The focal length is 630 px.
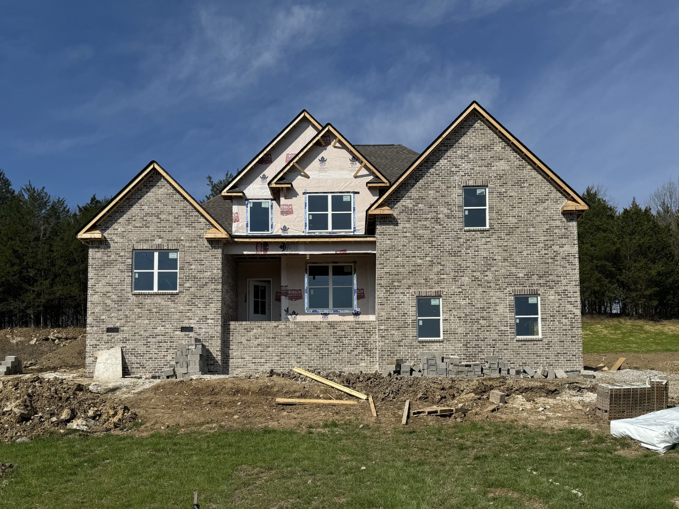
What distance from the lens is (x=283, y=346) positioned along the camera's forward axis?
2177cm

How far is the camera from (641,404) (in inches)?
564

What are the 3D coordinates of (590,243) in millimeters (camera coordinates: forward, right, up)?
(53453, 21578, 938)

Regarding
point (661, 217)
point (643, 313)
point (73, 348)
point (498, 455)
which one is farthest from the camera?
point (661, 217)

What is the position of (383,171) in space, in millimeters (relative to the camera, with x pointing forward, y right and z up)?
(25920, 1827, 3419)

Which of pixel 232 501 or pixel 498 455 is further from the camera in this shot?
pixel 498 455

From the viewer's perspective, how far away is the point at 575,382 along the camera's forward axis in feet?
61.3

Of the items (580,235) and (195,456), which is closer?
(195,456)

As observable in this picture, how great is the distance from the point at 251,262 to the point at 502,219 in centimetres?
1058

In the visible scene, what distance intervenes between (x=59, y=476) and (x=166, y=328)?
10367 mm

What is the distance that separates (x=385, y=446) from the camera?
43.2 feet

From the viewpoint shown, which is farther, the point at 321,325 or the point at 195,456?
the point at 321,325

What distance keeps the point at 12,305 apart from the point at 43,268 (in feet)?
12.1

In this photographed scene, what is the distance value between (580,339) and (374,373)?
6.98 meters

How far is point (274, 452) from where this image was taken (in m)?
12.8

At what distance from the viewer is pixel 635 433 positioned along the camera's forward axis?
12569 mm

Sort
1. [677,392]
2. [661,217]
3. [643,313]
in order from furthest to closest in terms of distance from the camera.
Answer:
1. [661,217]
2. [643,313]
3. [677,392]

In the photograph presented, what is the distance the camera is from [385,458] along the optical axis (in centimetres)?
1223

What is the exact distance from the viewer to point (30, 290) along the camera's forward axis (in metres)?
46.9

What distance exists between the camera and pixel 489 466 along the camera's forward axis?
11552 millimetres

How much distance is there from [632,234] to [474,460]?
47.5 m

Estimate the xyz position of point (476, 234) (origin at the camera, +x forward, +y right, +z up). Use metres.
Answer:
(21.61, 4.75, 0.69)

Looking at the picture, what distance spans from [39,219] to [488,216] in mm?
46164
